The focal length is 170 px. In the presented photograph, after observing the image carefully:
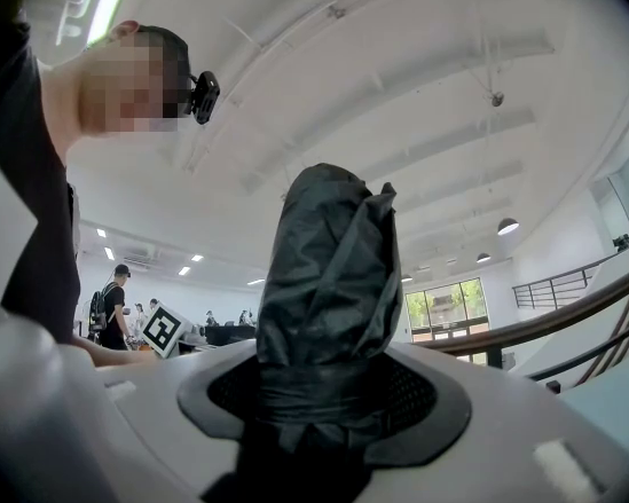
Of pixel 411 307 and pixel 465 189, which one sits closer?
pixel 465 189

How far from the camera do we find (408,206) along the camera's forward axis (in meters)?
4.06

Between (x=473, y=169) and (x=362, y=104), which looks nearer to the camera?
(x=362, y=104)

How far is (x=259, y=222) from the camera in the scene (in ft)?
13.18

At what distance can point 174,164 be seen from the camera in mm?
2138

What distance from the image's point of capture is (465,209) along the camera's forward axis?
3888 mm

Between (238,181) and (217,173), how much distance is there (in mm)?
422

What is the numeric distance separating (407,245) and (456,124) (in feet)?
13.28

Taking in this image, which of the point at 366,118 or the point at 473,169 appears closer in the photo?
the point at 366,118

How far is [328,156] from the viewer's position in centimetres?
283.3

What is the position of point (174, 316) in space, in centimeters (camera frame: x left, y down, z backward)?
(21.0, 9.6, -21.0)

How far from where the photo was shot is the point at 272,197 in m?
3.48

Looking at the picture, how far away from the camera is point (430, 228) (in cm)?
462.5

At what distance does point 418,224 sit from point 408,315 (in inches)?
164.45

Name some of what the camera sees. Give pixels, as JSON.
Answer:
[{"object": "umbrella", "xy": [331, 278]}]

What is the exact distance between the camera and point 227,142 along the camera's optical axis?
219.5 centimetres

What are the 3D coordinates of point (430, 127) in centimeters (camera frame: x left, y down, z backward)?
(-192.3, -211.7, -220.3)

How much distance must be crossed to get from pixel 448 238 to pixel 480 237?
4.396 ft
